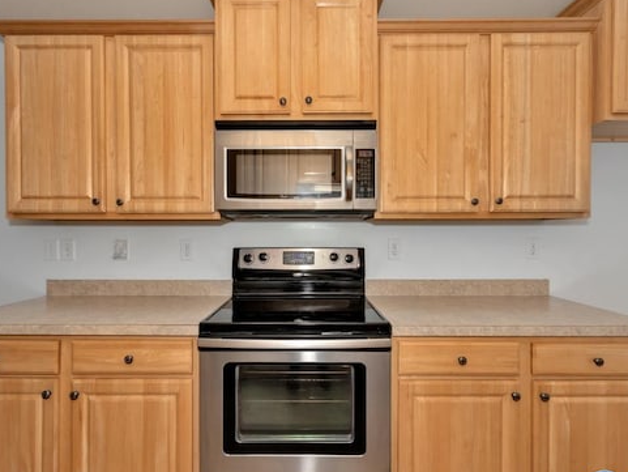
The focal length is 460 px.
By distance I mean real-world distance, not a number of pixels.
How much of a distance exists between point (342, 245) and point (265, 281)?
18.8 inches

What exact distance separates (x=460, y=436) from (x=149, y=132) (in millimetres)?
1899

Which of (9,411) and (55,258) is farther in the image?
(55,258)

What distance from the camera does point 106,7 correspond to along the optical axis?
234 centimetres

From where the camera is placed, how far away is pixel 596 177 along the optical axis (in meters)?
2.66

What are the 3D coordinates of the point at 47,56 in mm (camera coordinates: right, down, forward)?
(-1258, -845, 2166)

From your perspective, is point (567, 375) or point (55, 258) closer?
point (567, 375)

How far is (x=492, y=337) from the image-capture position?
186cm

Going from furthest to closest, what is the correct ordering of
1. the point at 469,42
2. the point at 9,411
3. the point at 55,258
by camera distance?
the point at 55,258, the point at 469,42, the point at 9,411

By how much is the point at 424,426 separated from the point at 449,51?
1662 mm

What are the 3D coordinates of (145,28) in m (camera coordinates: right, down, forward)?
(-0.79, -0.97, 2.16)

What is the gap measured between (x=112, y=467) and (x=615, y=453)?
1990 millimetres

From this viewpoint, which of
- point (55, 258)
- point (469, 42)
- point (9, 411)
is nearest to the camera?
point (9, 411)

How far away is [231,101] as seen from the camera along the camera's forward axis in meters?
2.14

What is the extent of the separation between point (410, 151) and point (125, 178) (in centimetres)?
135

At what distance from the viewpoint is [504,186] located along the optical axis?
219cm

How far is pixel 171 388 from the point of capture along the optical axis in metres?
1.83

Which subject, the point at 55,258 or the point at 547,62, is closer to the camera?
the point at 547,62

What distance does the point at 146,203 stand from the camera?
220cm

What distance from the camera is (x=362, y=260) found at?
2.55 m

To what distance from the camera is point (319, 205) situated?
2155 millimetres

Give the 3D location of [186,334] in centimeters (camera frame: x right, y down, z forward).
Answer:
(-51, 39, 185)

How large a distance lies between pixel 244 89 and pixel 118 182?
75cm
